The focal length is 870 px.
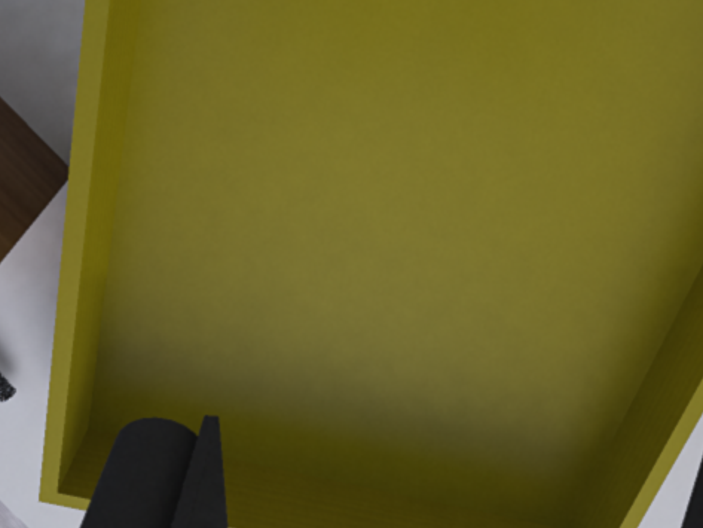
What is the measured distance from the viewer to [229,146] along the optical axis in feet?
0.76

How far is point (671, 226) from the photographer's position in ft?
0.77

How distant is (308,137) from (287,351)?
69 mm

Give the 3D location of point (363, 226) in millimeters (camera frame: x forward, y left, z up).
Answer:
(240, -3, 10)

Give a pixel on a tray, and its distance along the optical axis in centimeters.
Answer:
(443, 203), 23.5 centimeters

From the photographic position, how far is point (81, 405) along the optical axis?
262 millimetres

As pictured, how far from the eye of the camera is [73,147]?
203mm

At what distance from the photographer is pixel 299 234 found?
0.24 metres

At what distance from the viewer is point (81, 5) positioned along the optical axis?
0.712ft

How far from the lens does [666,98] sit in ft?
0.71

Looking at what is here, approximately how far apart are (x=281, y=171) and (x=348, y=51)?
3.8 centimetres

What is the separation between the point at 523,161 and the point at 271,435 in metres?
0.12

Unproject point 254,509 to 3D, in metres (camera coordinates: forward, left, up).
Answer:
(0.270, 0.029, -0.075)

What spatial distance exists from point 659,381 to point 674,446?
21mm

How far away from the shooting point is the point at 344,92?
22.1 cm
